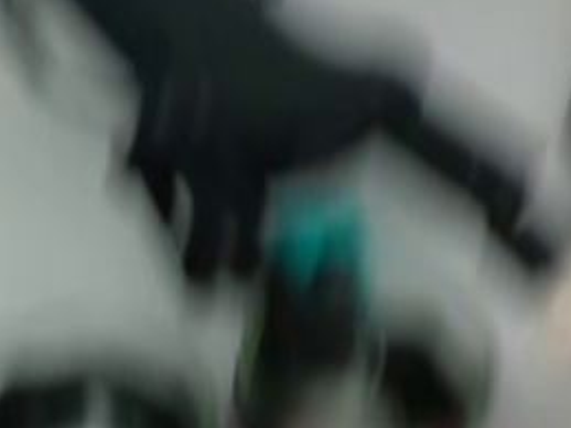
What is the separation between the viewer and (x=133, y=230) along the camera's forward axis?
0.486 metres

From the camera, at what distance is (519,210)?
14.32 inches

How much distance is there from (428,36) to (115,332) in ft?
0.687

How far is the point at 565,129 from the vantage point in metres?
0.520

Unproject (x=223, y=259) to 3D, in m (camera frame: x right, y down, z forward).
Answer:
(-0.016, 0.012, 0.352)

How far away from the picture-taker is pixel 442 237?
1.644 feet

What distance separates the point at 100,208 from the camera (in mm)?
491

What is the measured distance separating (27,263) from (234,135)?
0.150 meters

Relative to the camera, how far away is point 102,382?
1.369ft

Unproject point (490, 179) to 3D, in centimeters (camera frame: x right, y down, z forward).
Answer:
(5.4, -0.9, 36.3)

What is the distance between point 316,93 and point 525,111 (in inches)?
8.62

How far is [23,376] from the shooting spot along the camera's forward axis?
0.412 meters

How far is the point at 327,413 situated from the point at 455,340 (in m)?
0.060

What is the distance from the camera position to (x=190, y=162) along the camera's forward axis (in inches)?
13.77

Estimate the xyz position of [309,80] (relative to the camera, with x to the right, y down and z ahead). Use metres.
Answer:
(0.006, -0.035, 0.356)

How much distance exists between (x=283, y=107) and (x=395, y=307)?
144 mm

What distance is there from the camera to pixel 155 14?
1.189 feet

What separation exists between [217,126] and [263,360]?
0.100 m
